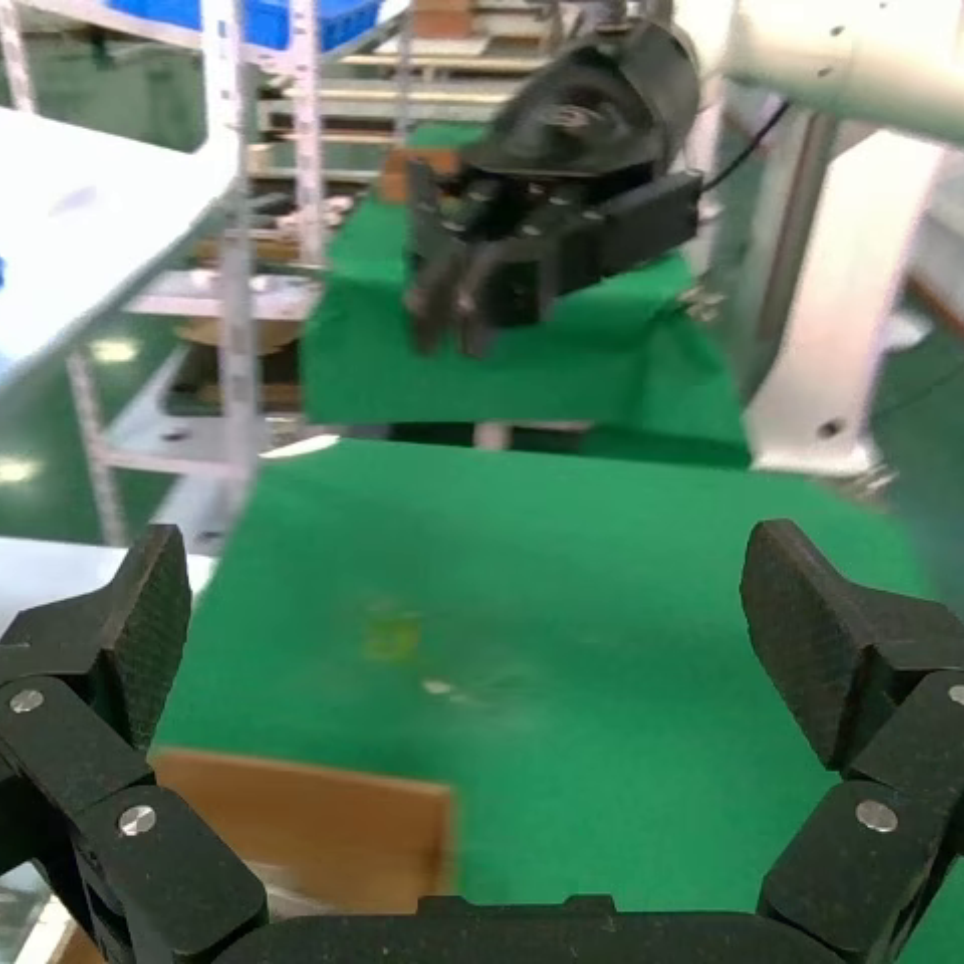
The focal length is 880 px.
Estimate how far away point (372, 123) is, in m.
2.70
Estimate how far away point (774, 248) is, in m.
1.75
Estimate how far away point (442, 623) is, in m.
0.68
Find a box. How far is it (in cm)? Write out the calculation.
Position in the image: (350, 828)
Edges: (295, 889), (312, 767)
Apparent size = √((312 − 295)² + (889 − 767)²) = 123 px
Real size ≈ 6.9 cm
Depth = focal length × real size / apparent size = 880 × 6.9 / 123 = 49.4 cm
